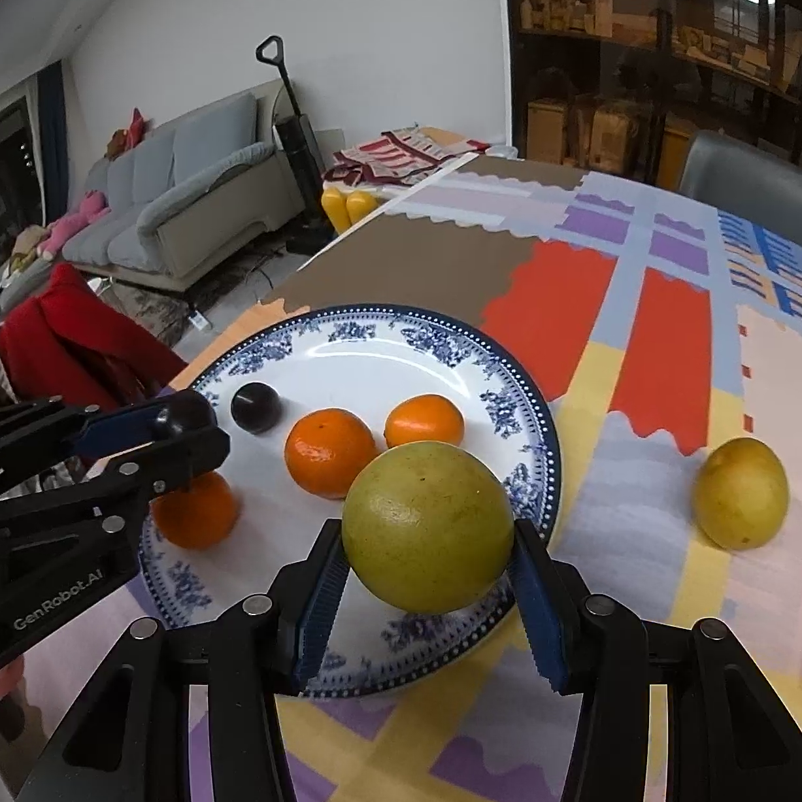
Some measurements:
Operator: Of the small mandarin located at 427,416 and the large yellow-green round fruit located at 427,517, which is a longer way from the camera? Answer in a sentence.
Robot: The small mandarin is more distant.
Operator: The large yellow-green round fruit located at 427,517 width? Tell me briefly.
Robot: The large yellow-green round fruit located at 427,517: about 0.044 m.
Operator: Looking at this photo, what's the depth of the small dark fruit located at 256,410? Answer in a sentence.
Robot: The small dark fruit located at 256,410 sits about 0.193 m away.
